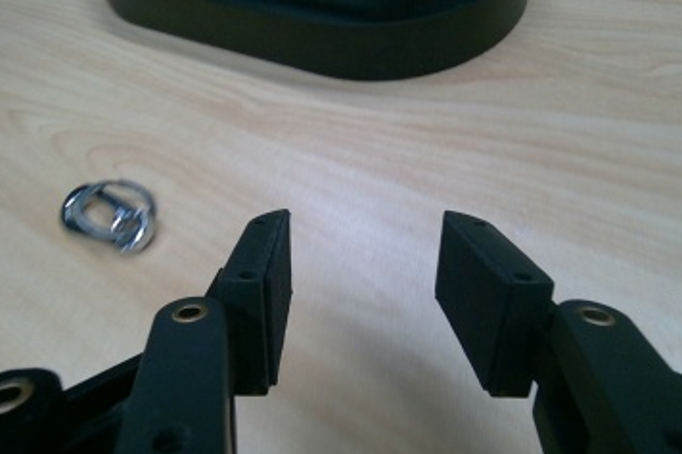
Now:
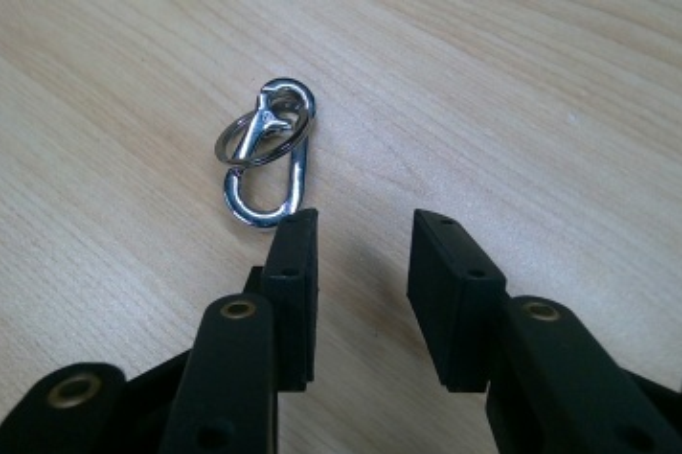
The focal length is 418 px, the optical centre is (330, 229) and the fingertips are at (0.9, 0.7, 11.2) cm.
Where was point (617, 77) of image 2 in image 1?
[551, 193]
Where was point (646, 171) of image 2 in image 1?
[594, 268]
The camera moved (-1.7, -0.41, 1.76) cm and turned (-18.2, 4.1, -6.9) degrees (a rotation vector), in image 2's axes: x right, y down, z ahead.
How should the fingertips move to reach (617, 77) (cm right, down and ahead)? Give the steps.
Same point in image 1: (551, 193)
Lens distortion: small
With the camera's turn undone = (551, 193) rotated by (18.2, -4.1, 6.9) degrees = (539, 82)
Shift in x = 539 - 617 = -78 px
Pixels from centre = 539 - 330 = 209 px
Depth = (focal length · move right - pixels from centre · move ahead) / shift = (418 · (-1.7) - 209 · 1.76) / (-78) = (-710.6 - 367.84) / (-78) = -1078.44 / (-78) = 13.8 cm
Right of the camera = (x - centre x) · depth / focal length = (617 - 330) · 13.8 / 418 = 9.5 cm
Down from the camera = (y - centre y) · depth / focal length = (77 - 229) · 13.8 / 418 = -5.0 cm
Offset = (right, down, depth) - fingertips = (9.5, -5.0, 13.8) - (0.9, 0.7, 11.2) = (8.6, -5.7, 2.6) cm
Between the fingers? no
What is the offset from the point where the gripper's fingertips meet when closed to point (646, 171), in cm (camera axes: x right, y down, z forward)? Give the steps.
Same point in image 1: (594, 268)
Lens distortion: small
With the camera's turn undone = (594, 268) rotated by (18.2, -4.1, 6.9) degrees = (558, 164)
Shift in x = 558 - 646 = -88 px
Pixels from centre = 558 - 330 = 228 px
Depth = (focal length · move right - pixels from centre · move ahead) / shift = (418 · (-1.7) - 228 · 1.76) / (-88) = (-710.6 - 401.28) / (-88) = -1111.88 / (-88) = 12.6 cm
Right of the camera = (x - centre x) · depth / focal length = (646 - 330) · 12.6 / 418 = 9.5 cm
Down from the camera = (y - centre y) · depth / focal length = (171 - 229) · 12.6 / 418 = -1.7 cm
Offset = (right, down, depth) - fingertips = (9.5, -1.7, 12.6) - (0.9, 0.7, 11.2) = (8.6, -2.4, 1.4) cm
Between the fingers? no
